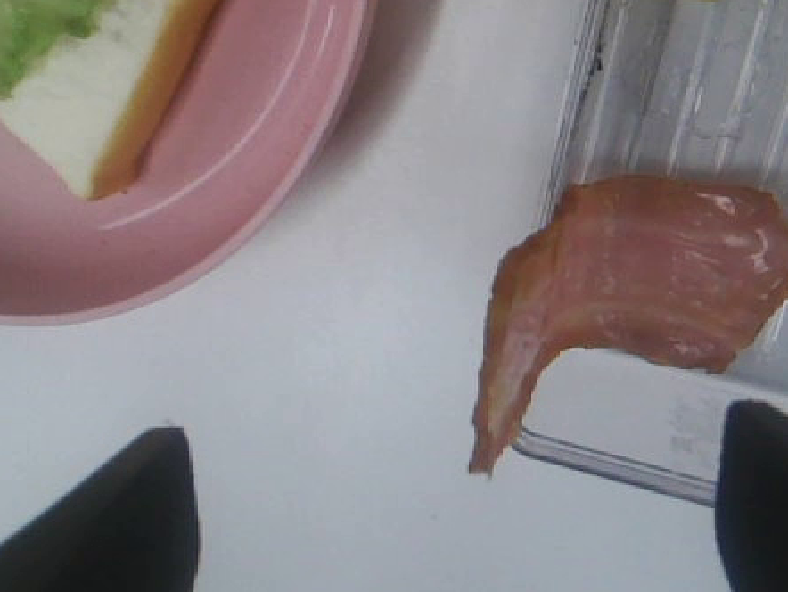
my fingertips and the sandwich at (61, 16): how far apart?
My estimate: 15.5 centimeters.
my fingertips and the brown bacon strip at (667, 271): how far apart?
My estimate: 11.5 centimeters.
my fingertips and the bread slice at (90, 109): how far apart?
My estimate: 14.9 centimeters.
